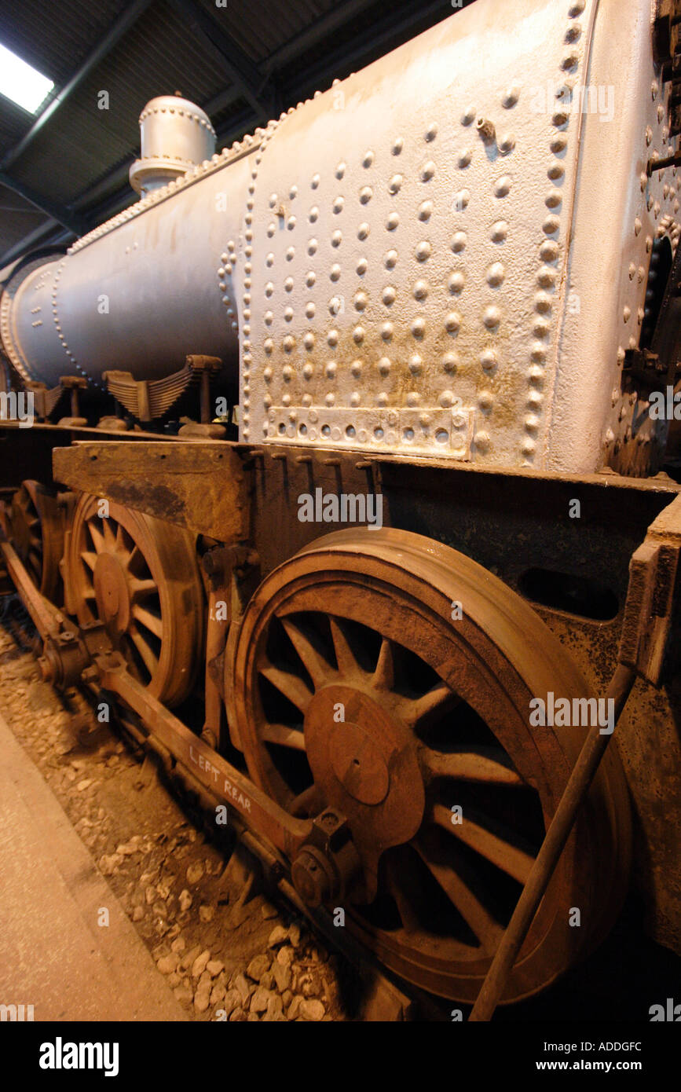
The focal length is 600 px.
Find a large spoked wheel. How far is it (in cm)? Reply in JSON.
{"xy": [426, 752], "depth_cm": 138.6}
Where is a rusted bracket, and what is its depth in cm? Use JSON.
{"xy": [166, 481], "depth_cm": 184.3}
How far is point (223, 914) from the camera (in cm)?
206.9
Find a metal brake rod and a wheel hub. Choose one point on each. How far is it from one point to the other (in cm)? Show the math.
Metal brake rod: pixel (550, 851), depth ≈ 102.9 cm
Wheel hub: pixel (366, 770), depth ≈ 149.0 cm
Difference across the image ≈ 29.9 cm
Depth difference = 149.0 - 102.9 = 46.1 cm
Total distance = sqrt(difference across the image^2 + depth difference^2) = sqrt(29.9^2 + 46.1^2) = 54.9 cm
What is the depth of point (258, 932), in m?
2.00
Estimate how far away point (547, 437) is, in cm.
134.9
